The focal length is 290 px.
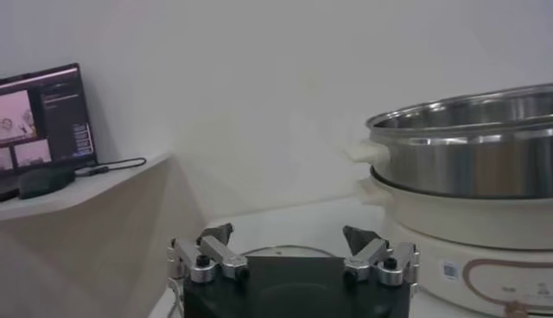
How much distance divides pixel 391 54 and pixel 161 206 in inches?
27.50

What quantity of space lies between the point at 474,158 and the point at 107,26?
0.82 m

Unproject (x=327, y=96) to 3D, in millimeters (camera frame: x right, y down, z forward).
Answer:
(119, -152, 677)

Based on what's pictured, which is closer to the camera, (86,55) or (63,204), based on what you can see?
(63,204)

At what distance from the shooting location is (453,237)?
311 millimetres

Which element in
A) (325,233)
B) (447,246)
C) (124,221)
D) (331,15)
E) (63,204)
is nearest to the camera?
(447,246)

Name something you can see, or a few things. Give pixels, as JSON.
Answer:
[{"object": "cover", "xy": [281, 252]}]

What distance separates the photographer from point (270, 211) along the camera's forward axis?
2.394 ft

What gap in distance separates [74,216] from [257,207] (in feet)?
1.74

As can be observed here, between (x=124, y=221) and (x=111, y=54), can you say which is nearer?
(x=111, y=54)

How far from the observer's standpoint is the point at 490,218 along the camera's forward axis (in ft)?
0.91

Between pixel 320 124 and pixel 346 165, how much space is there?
4.65 inches

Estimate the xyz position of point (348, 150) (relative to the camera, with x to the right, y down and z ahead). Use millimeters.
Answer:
(98, -13, 392)

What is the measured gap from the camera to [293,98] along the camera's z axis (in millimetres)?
687

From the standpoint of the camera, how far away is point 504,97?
0.44m

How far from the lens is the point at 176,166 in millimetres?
750

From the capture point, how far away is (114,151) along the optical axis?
0.76 m

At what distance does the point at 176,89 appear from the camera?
2.335ft
